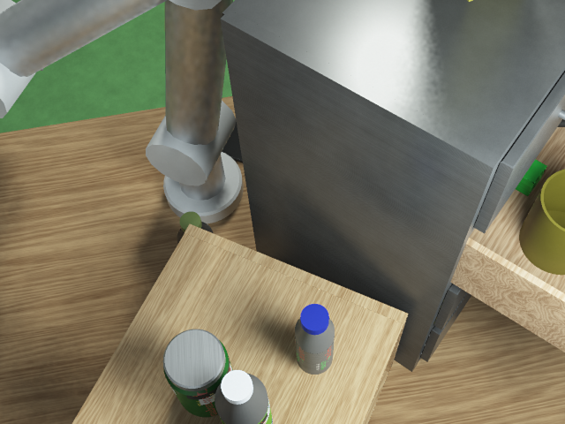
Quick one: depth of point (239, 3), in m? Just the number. 0.695
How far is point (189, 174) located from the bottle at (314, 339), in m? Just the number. 0.408
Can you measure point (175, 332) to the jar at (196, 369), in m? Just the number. 0.153
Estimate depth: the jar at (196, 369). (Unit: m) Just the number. 0.760
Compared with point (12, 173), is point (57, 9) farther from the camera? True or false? false
